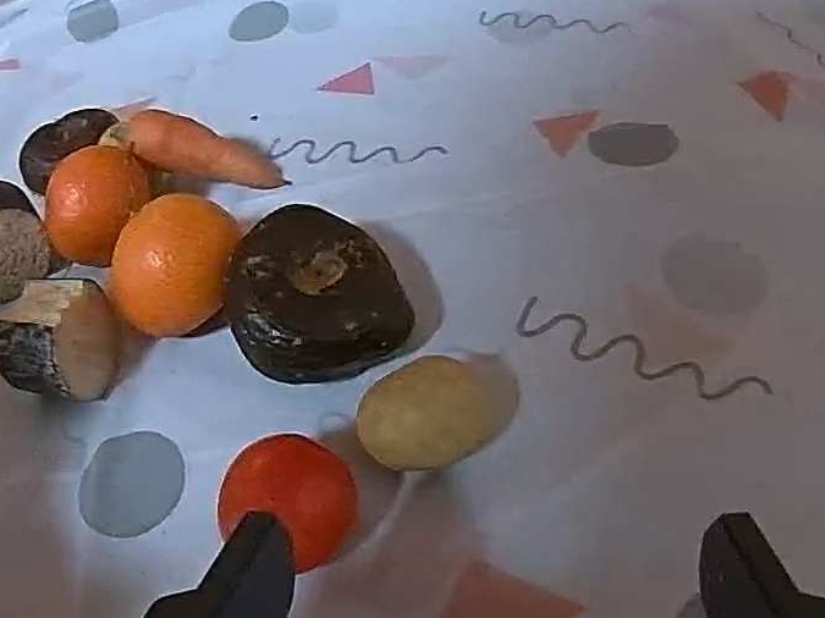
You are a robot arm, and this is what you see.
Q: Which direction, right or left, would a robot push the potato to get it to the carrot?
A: left
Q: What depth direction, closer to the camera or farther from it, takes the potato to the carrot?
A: farther
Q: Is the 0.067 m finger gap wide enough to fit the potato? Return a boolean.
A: true
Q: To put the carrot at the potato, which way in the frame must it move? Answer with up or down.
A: down
